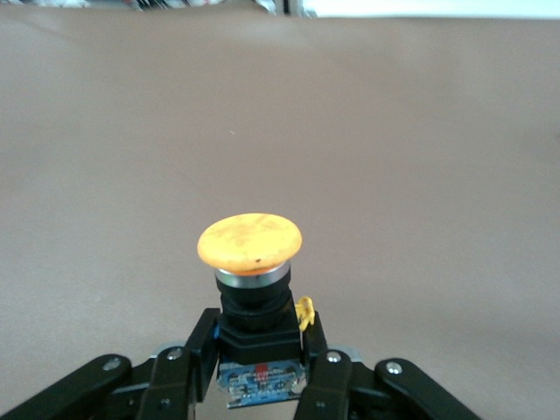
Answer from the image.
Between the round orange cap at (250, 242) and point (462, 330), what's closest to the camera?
the round orange cap at (250, 242)
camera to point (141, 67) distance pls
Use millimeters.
496 millimeters
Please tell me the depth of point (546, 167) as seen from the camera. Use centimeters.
33.9 centimeters
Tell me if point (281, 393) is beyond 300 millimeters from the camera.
no
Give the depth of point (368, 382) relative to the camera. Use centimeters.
11.0 centimeters
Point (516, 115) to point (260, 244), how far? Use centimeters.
40.3 centimeters
